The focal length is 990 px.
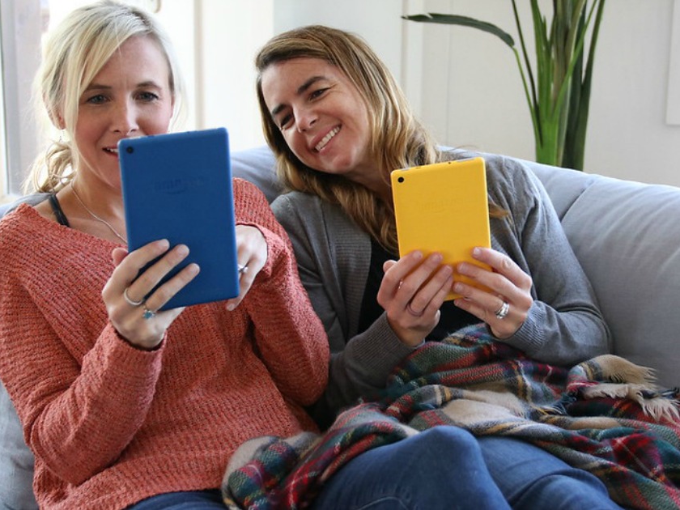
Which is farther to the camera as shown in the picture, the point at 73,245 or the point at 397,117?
the point at 397,117

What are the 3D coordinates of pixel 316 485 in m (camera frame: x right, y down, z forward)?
(-0.03, 0.29, 1.25)

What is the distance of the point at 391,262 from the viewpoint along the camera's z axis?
141 centimetres

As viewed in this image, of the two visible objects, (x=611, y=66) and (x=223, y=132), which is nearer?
(x=223, y=132)

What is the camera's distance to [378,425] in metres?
1.26

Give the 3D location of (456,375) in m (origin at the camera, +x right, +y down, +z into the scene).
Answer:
(0.17, 0.17, 1.44)

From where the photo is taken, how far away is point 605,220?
1.71 meters

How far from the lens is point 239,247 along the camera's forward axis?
1291 millimetres

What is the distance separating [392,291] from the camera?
1.40 metres

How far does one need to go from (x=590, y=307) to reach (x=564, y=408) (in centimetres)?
22

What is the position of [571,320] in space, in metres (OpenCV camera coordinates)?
(0.36, 0.10, 1.53)

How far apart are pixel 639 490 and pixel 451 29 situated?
2.21 meters

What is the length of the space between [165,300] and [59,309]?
0.78 feet

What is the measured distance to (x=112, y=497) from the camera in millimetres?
1264

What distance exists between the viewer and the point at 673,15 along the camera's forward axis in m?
2.91

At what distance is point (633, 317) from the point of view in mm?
1594

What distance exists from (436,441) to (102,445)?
0.43 m

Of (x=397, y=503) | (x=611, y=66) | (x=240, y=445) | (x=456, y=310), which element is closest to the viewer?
(x=397, y=503)

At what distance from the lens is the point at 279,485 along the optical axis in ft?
4.25

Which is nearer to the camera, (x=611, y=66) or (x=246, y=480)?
(x=246, y=480)

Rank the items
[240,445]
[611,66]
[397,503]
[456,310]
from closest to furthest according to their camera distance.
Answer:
1. [397,503]
2. [240,445]
3. [456,310]
4. [611,66]

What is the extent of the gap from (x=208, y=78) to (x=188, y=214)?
2176 mm

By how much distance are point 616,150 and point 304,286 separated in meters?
1.77
